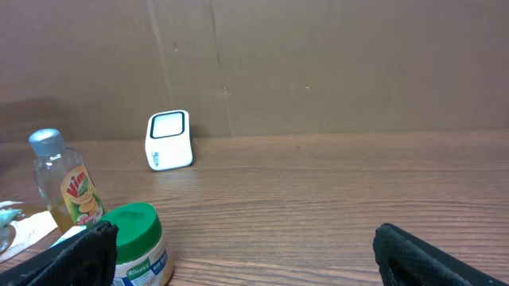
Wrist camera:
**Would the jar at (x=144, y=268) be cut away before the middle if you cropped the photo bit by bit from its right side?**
No.

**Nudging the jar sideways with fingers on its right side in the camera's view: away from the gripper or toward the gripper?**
Away from the gripper.

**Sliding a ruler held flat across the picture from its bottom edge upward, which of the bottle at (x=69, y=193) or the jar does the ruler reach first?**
The jar.

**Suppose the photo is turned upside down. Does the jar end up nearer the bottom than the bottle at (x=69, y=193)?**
No.

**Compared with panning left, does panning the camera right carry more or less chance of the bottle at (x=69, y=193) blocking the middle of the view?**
Less.

